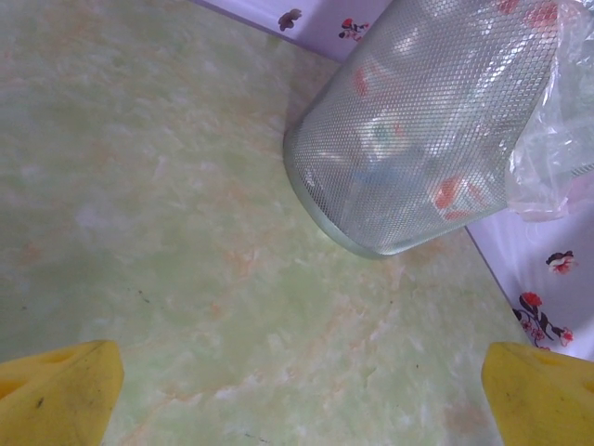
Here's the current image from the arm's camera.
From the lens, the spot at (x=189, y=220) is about 0.296m away.
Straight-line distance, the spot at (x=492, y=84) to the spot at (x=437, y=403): 0.313m.
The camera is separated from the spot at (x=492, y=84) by 0.280m.
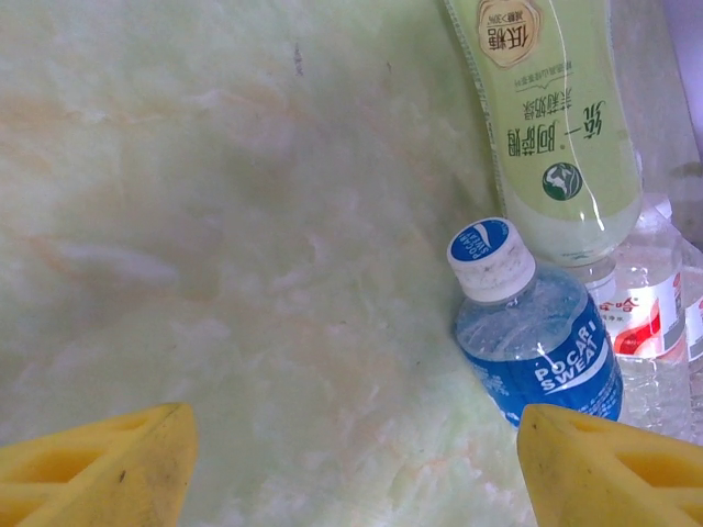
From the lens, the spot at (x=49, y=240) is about 0.105m away.
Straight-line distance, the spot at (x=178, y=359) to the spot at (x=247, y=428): 0.035m.
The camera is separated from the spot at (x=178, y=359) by 0.127m.
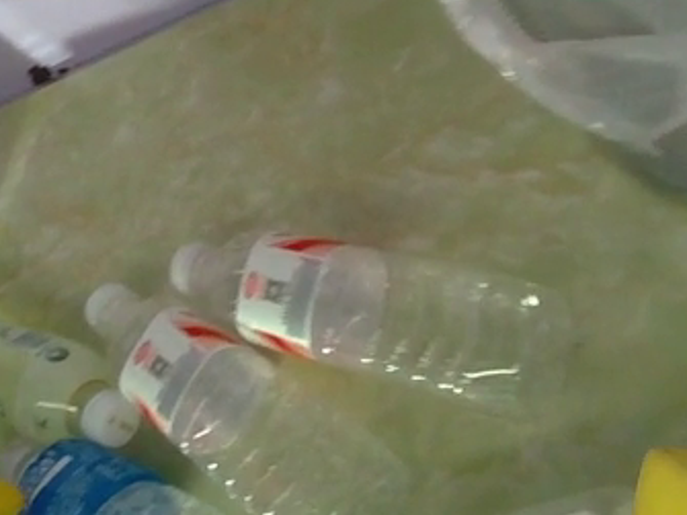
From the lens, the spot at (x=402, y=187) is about 0.464m away.
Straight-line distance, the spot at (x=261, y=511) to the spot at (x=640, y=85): 0.307m.
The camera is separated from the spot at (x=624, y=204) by 0.399m.
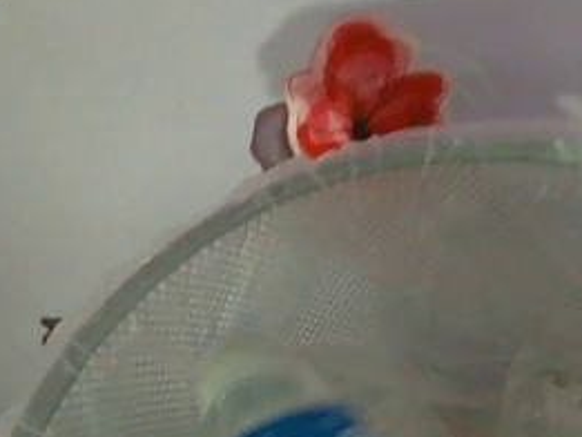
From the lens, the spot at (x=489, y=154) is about 0.286m away.
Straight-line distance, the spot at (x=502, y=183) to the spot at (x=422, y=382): 0.089m.
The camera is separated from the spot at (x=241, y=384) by 0.273m.
